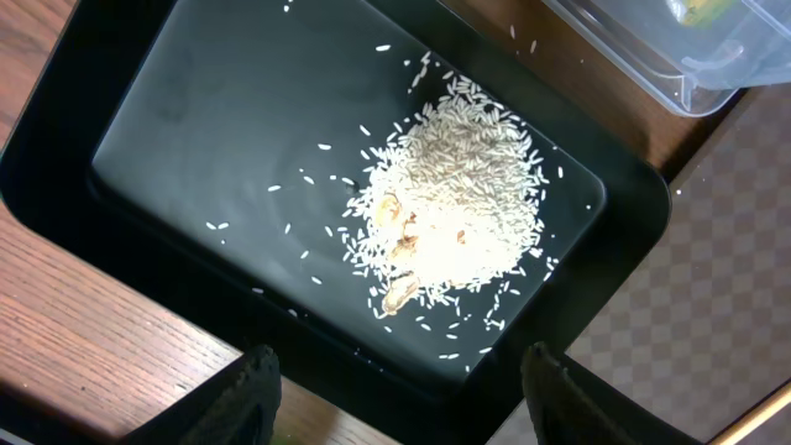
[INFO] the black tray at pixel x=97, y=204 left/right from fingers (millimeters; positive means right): -164
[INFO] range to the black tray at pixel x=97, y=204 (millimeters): 217
